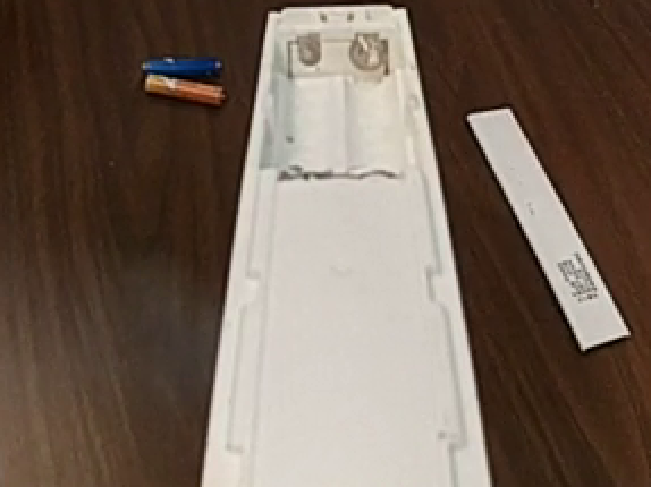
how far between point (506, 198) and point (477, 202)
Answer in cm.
1.8 centimetres
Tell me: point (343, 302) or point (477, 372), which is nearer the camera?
point (343, 302)
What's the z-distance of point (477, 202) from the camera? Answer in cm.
39.8 centimetres
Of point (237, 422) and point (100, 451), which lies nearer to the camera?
point (237, 422)
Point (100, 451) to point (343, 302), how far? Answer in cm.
25.2 centimetres
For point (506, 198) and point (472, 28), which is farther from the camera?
point (472, 28)
